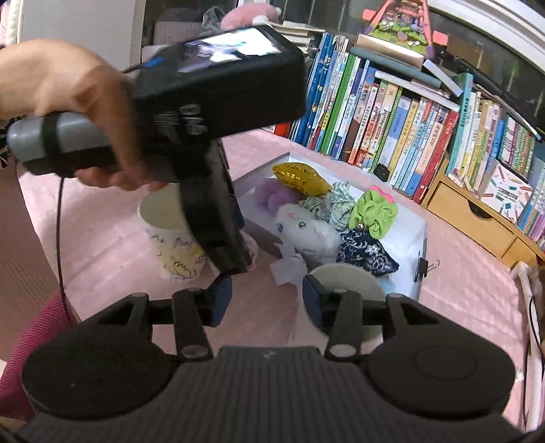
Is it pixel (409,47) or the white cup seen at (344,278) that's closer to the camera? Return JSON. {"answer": "white cup seen at (344,278)"}
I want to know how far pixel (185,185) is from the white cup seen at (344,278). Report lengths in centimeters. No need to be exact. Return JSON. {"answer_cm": 15}
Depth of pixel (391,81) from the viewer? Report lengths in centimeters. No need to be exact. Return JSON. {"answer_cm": 45}
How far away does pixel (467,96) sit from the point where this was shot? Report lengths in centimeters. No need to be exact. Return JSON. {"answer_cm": 38}
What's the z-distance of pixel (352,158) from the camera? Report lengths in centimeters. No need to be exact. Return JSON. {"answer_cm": 60}
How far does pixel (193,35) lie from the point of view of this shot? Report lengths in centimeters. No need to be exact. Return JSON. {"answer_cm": 62}
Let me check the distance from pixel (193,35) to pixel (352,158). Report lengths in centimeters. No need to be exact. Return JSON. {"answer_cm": 62}
